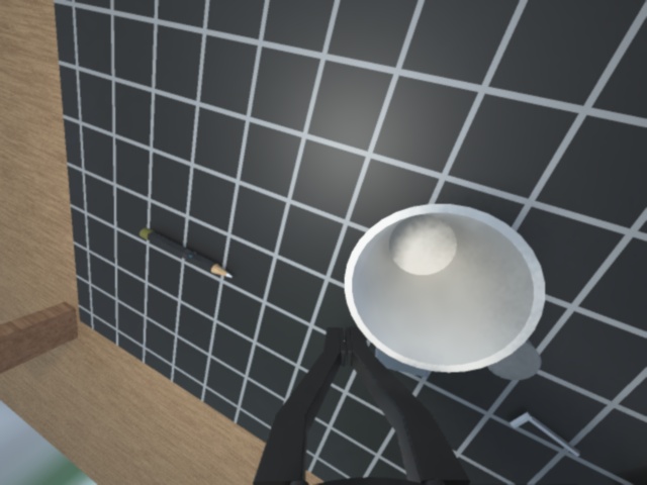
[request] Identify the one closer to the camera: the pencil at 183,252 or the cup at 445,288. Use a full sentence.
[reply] Of the pencil at 183,252 and the cup at 445,288, the camera is closer to the cup.
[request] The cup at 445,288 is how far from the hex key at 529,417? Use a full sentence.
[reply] The hex key at 529,417 and the cup at 445,288 are 119 mm apart.
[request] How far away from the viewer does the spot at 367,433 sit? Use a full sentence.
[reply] The camera depth at the spot at 367,433 is 216 mm.
